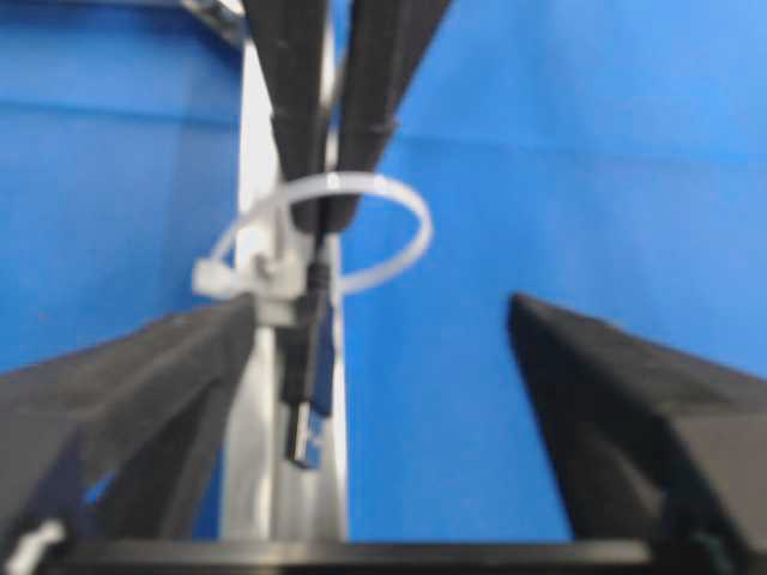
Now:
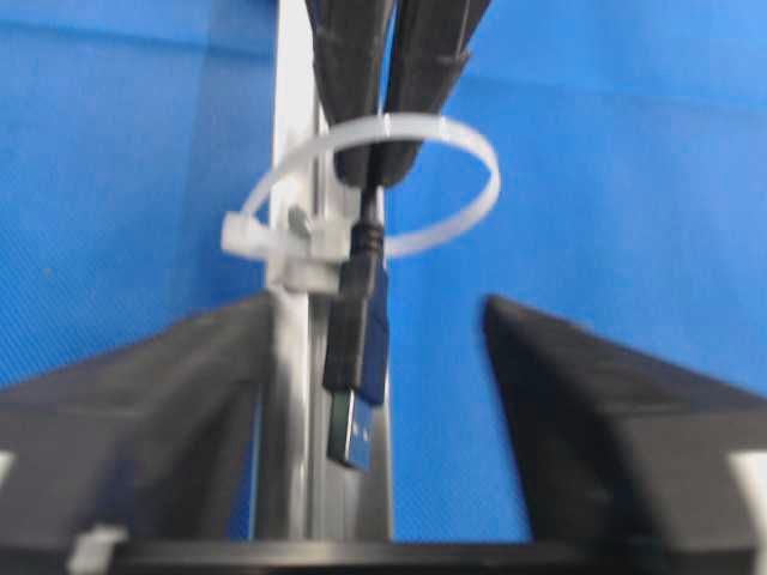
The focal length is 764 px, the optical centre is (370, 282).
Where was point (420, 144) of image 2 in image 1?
[358, 198]
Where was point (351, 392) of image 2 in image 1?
[304, 404]
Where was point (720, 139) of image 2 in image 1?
[641, 187]
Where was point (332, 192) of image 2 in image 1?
[292, 239]
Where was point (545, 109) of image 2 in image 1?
[484, 165]
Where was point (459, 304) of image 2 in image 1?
[408, 337]
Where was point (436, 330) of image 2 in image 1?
[388, 359]
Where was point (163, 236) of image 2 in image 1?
[144, 283]
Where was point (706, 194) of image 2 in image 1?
[629, 235]
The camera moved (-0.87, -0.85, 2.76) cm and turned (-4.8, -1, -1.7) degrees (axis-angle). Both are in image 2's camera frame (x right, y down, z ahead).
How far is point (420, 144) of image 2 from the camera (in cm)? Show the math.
In image 1: (358, 198)
Lens distortion: small
Corrected for the turn = (358, 198) rotated by (4.8, 1, 1.7) degrees = (375, 132)
Parallax in x = 375 - 420 = -45 px
Pixels from centre = 375 - 370 = 5 px
Depth = (focal length · move right - pixels from centre · move ahead) / parallax = (764 · (-0.87) - 5 · 2.76) / (-45) = (-664.68 - 13.8) / (-45) = -678.48 / (-45) = 15.1 cm
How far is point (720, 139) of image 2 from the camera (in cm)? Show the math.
In image 1: (641, 187)
Lens distortion: small
Corrected for the turn = (641, 187) rotated by (4.8, 1, 1.7) degrees = (664, 129)
Parallax in x = 664 - 720 = -56 px
Pixels from centre = 664 - 370 = 294 px
Depth = (focal length · move right - pixels from centre · move ahead) / parallax = (764 · (-0.87) - 294 · 2.76) / (-56) = (-664.68 - 811.44) / (-56) = -1476.12 / (-56) = 26.4 cm
